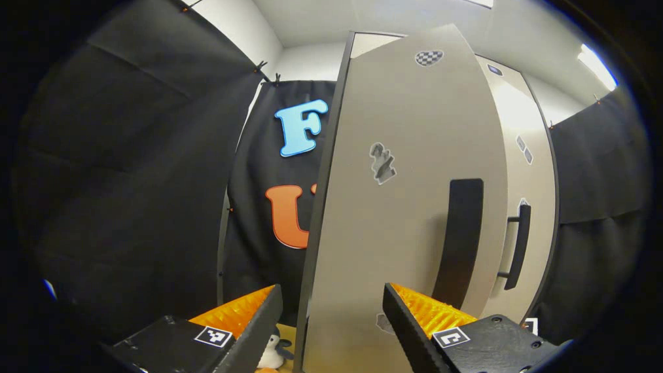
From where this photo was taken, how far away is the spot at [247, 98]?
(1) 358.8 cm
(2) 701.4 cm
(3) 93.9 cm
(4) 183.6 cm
3
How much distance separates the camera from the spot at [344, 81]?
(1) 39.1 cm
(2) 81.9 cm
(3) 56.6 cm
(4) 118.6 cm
1
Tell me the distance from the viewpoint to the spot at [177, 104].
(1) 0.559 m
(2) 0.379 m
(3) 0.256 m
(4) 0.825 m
1
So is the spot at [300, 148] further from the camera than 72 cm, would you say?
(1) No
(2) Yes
2
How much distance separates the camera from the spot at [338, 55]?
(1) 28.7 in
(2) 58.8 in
2
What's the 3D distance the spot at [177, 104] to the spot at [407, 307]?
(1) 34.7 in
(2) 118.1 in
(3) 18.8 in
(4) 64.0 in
1
